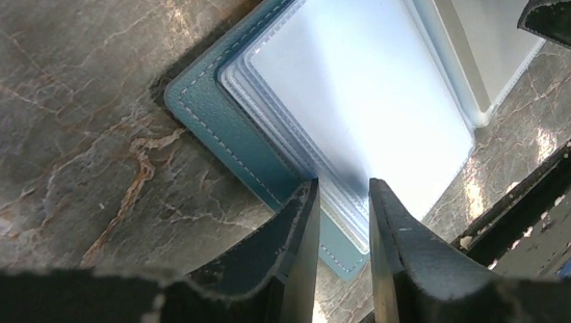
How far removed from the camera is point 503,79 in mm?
179

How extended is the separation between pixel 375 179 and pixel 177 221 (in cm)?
6.1

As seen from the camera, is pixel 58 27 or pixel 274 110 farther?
pixel 274 110

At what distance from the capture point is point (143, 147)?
125 mm

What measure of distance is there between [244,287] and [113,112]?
0.223 feet

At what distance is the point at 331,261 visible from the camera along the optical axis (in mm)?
166

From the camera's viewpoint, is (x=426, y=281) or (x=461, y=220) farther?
(x=461, y=220)

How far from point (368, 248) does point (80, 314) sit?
0.146 meters

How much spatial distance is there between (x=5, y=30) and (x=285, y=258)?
3.05 inches

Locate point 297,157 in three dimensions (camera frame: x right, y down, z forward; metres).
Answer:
(0.004, -0.001, 0.139)

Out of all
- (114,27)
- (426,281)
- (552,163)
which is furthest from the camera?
(552,163)

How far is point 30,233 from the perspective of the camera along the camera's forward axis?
4.66 inches

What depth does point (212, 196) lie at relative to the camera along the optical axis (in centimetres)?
13.9

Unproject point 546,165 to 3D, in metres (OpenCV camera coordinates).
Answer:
(0.156, 0.003, 0.251)

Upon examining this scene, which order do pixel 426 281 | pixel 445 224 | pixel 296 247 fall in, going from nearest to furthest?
pixel 426 281, pixel 296 247, pixel 445 224

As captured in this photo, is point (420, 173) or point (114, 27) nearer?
point (114, 27)

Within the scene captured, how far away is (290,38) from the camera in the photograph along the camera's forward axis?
12.3 cm

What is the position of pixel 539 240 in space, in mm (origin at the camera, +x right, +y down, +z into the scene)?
(151, 48, 252)

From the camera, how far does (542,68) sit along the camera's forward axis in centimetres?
20.6

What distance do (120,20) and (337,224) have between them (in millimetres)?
93

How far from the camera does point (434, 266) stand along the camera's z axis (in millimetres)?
77

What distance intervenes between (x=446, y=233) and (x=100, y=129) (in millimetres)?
153

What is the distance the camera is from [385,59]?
0.465ft
